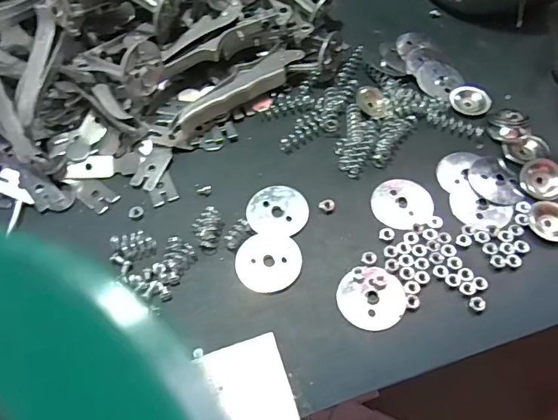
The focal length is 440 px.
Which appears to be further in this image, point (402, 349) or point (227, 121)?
point (227, 121)

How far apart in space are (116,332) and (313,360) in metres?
0.135

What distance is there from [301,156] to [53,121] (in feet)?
0.718

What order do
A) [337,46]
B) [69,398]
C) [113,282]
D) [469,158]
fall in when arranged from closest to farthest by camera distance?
[69,398]
[113,282]
[469,158]
[337,46]

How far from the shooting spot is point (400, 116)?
388mm

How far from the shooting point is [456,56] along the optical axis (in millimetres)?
440

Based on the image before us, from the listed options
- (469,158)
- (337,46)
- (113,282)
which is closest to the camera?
(113,282)

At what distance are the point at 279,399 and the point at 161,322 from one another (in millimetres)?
98

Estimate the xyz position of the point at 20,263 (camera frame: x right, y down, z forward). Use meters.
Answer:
(-0.193, 0.040, 0.329)

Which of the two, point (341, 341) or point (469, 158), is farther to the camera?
point (469, 158)

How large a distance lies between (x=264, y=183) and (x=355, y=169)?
0.077 meters

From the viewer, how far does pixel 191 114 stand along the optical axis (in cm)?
37.1

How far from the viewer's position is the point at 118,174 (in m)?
0.373

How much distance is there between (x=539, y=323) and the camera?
0.300 metres

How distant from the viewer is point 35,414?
0.266m

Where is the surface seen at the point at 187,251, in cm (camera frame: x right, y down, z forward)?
(-6.9, 3.1, 33.1)

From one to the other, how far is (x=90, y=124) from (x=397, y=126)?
272 millimetres

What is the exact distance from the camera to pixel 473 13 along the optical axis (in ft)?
1.465

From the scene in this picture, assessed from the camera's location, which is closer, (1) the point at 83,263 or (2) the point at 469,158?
(1) the point at 83,263

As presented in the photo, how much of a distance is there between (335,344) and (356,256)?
0.219ft

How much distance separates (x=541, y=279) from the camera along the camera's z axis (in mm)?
316

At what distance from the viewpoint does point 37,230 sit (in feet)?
1.141

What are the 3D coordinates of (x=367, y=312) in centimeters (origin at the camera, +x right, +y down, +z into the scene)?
(6.2, 7.1, 30.6)
